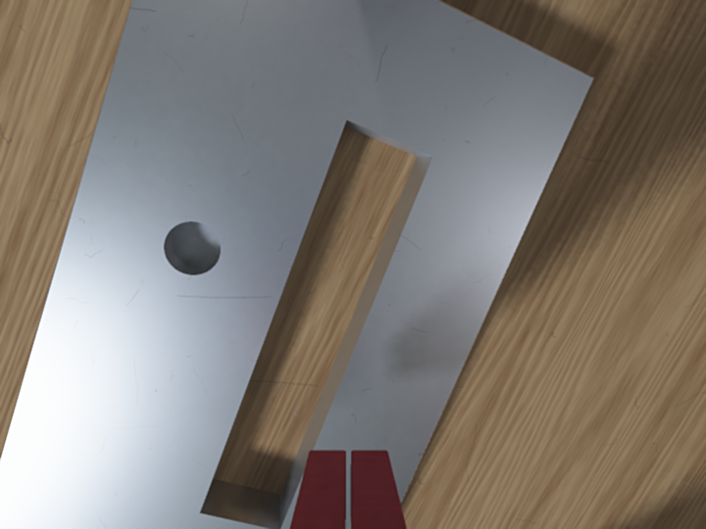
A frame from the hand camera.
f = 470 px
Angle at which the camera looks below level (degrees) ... 75 deg
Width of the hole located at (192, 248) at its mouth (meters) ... 0.014 m
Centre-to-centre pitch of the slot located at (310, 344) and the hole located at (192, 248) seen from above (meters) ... 0.039 m
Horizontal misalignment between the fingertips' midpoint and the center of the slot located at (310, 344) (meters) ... 0.023 m
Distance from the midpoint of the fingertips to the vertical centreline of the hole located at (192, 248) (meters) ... 0.061 m
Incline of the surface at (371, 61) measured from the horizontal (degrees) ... 0 deg
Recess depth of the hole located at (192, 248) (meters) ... 0.008 m
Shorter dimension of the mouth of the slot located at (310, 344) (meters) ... 0.024 m
